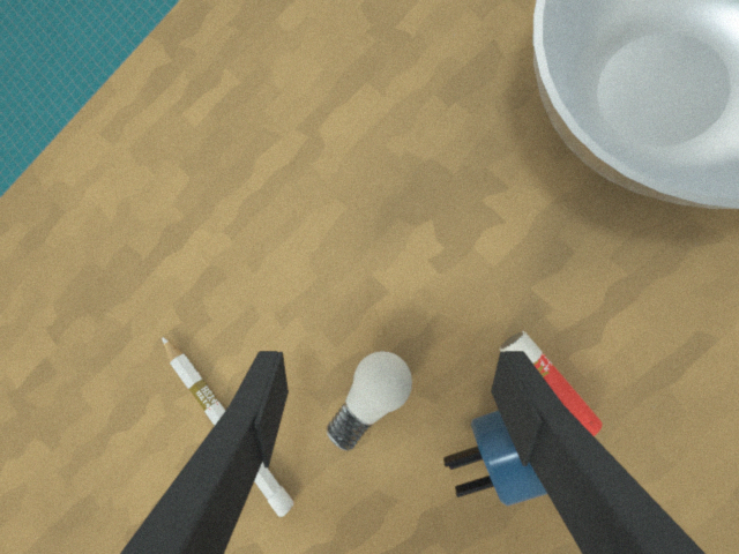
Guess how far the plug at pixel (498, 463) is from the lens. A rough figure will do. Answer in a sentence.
Its depth is about 13 cm.

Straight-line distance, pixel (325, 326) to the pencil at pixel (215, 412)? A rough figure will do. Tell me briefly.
Around 7 cm.

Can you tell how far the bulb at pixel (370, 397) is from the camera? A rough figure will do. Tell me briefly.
Maybe 15 cm.

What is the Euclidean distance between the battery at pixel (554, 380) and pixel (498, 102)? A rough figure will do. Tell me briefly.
Just about 14 cm.

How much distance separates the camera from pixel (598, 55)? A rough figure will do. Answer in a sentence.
The depth is 16 cm.

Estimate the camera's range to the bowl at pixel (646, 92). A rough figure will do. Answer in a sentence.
The camera is 16 cm from the bowl at pixel (646, 92).

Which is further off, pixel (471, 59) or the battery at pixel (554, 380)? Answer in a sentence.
Pixel (471, 59) is deeper.

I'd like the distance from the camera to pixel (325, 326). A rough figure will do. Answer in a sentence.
It's about 18 cm away.

